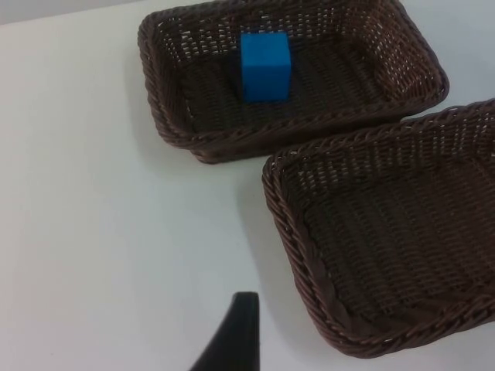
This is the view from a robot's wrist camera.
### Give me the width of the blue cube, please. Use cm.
5

